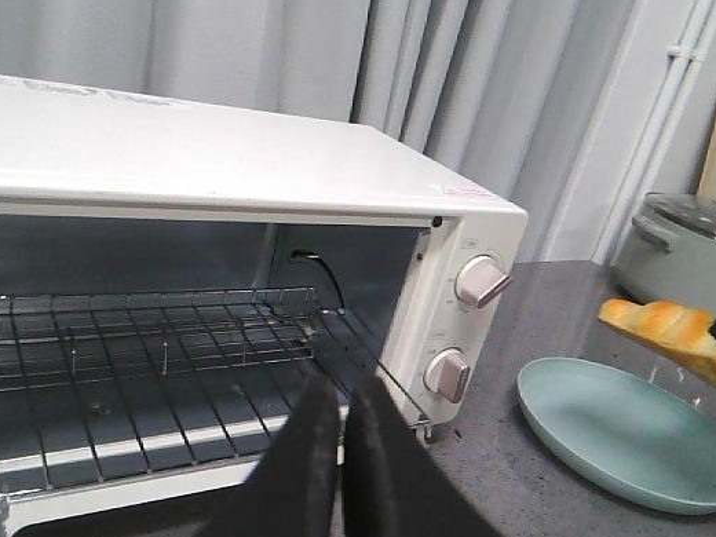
At what distance from the camera does the spot at pixel 562,102 appear? Reply in plain English.
Answer:
95.0 cm or so.
How far away does the spot at pixel 577,54 sit from the point where this was shot? Reply in plain English.
Answer:
Its depth is about 92.9 cm.
Say the depth of the spot at pixel 685,274. Reply in plain English.
Answer:
Roughly 93.7 cm.
i need the depth for the spot at pixel 386,317
Reply in plain English.
Answer:
Somewhere near 52.5 cm.
Distance from camera: which is greater, the spot at pixel 95,17 or the spot at pixel 252,214? Reply in plain English.
Answer:
The spot at pixel 95,17 is the farther one.
Camera distance of the spot at pixel 569,157? Reply in plain English.
Answer:
It's 99.7 cm away.
Kindly provide the distance between the spot at pixel 386,317 and the spot at pixel 577,54. Reply in plain English.
Answer:
I get 59.3 cm.
